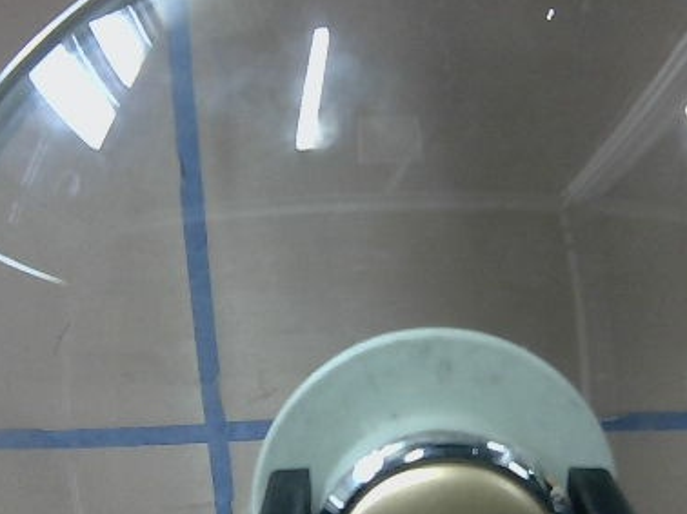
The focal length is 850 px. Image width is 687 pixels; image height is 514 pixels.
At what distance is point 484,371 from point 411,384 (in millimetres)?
14

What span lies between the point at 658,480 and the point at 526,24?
226 millimetres

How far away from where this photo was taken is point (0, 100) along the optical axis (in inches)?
7.60

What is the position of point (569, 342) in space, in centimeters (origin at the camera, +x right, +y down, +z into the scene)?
(10.7, 4.0, 39.5)

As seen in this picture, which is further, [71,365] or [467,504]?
[71,365]

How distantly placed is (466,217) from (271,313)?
10.2 cm

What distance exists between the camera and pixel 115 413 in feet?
1.321

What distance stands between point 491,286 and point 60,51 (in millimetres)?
240

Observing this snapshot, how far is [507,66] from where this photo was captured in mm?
368

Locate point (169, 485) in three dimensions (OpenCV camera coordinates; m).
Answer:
(-0.085, 0.112, 0.415)

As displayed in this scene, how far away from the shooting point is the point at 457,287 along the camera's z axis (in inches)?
15.42

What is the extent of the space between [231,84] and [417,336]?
8.75 inches

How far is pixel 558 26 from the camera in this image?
36.6 centimetres

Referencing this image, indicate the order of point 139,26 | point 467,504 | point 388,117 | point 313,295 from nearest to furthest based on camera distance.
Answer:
point 467,504 → point 139,26 → point 388,117 → point 313,295

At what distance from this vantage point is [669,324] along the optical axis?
39.4 centimetres

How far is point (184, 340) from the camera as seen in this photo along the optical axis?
0.405 m

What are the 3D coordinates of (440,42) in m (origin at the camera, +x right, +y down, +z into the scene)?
(0.041, -0.089, 0.359)

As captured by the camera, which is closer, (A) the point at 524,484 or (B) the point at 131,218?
(A) the point at 524,484

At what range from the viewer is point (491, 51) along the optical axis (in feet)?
1.197

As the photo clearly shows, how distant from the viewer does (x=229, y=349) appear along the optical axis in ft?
1.337

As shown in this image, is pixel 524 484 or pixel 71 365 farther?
pixel 71 365

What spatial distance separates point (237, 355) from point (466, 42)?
177 mm

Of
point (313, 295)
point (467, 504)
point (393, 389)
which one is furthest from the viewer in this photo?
point (313, 295)
